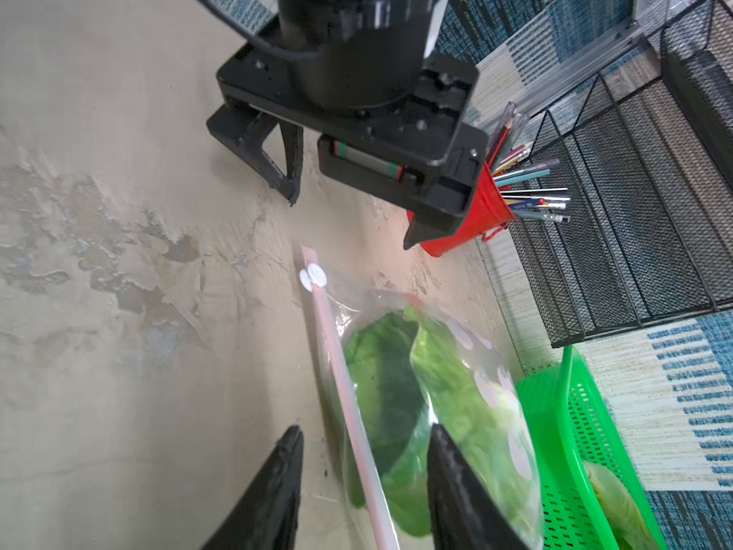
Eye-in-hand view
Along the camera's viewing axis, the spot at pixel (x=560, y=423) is 29.9 cm out.
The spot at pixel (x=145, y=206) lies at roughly 17.2 cm from the camera.
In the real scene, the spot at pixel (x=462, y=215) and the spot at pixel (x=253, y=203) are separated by 15.6 cm, point to point.
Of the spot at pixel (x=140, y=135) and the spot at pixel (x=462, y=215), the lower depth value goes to the spot at pixel (x=462, y=215).
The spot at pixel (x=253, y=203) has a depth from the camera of 23.0 cm.
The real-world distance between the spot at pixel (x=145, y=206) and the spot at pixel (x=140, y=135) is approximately 4.6 cm.
